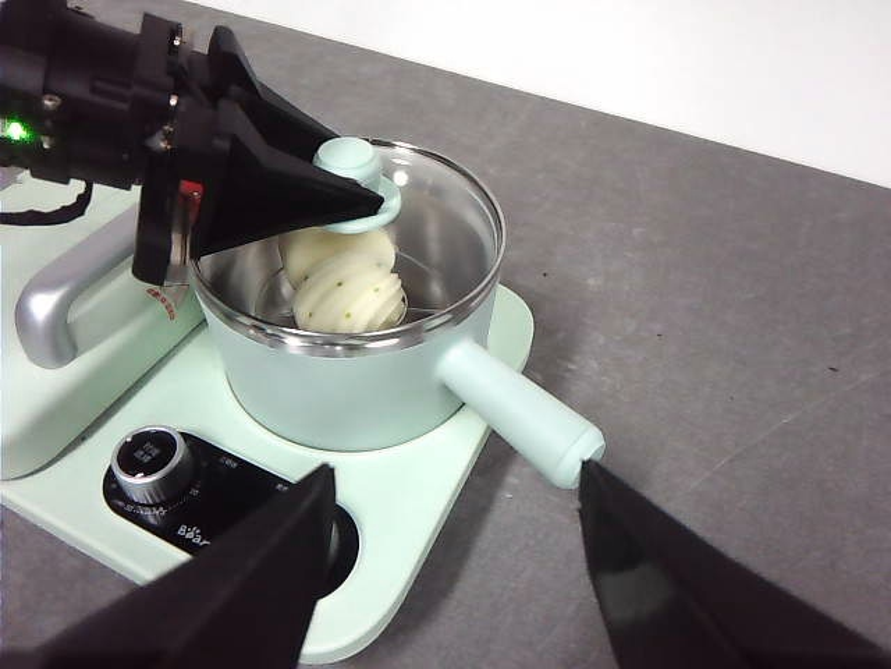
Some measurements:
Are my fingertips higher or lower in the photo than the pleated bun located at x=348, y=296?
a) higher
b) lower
b
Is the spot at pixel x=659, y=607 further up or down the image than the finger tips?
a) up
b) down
b
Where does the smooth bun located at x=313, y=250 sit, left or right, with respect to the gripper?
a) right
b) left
b
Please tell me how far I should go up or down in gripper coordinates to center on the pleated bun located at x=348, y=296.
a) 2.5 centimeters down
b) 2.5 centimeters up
a
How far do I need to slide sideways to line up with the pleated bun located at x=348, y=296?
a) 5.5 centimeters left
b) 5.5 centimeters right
a
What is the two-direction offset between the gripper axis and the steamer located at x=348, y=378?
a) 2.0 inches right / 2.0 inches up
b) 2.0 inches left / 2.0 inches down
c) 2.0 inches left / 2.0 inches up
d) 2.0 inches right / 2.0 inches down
b
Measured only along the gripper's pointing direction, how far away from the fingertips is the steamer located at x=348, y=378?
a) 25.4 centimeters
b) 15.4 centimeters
b
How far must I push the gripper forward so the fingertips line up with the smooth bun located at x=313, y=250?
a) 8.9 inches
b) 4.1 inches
a
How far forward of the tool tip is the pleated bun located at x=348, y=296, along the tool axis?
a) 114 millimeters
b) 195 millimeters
b
